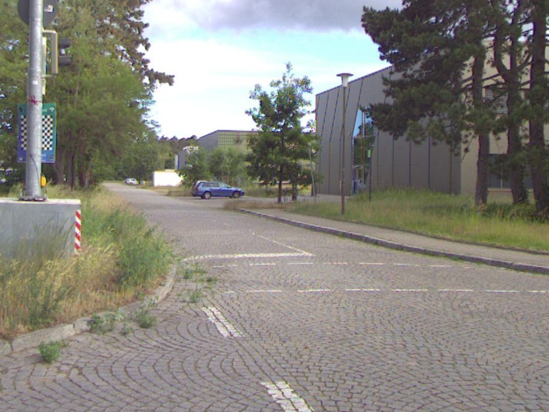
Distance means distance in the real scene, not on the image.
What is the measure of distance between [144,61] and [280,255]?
136 ft

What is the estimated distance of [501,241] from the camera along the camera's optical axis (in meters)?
16.4

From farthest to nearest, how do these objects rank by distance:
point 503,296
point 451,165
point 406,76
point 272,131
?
point 451,165, point 272,131, point 406,76, point 503,296

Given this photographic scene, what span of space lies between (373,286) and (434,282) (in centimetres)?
118

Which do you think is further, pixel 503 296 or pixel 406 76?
pixel 406 76

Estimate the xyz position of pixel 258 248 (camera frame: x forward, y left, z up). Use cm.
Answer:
(1403, 37, -86)

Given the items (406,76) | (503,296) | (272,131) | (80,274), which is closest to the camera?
(80,274)

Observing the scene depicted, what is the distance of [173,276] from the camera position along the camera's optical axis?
10.0 m

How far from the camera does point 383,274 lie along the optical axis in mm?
10880

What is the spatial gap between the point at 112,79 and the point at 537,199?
75.6ft

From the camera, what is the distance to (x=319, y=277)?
10223 mm

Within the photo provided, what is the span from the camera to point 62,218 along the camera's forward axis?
8616 millimetres

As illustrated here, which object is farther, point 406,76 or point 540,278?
point 406,76

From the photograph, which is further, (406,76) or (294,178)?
(294,178)

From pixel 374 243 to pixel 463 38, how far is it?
460 inches

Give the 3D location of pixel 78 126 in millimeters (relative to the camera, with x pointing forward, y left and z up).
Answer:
(40146, 12507, 4881)

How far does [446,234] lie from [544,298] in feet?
28.8

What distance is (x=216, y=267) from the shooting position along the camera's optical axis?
11.4m

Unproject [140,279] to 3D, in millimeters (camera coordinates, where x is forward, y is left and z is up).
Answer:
(8274, 1740, -913)

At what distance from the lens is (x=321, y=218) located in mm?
24245

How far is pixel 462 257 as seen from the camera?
14747 mm

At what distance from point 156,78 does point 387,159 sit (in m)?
19.0

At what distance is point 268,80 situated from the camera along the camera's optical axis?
125ft
